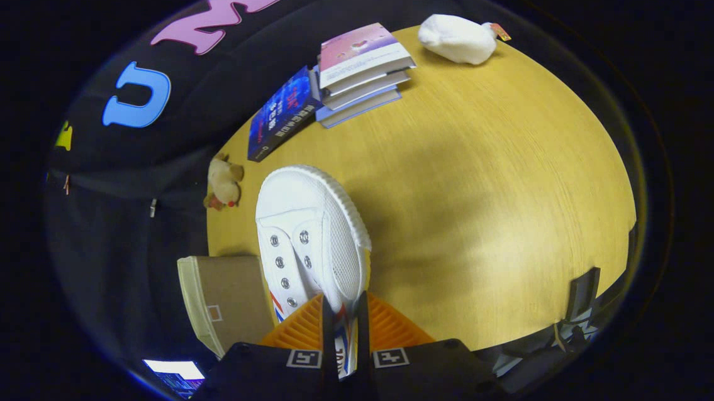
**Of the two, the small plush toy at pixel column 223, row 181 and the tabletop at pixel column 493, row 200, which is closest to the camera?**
tabletop

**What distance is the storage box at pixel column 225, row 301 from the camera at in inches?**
11.7

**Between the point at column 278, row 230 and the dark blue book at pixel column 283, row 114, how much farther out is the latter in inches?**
10.1

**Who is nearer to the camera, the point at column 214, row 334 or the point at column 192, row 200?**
point at column 214, row 334

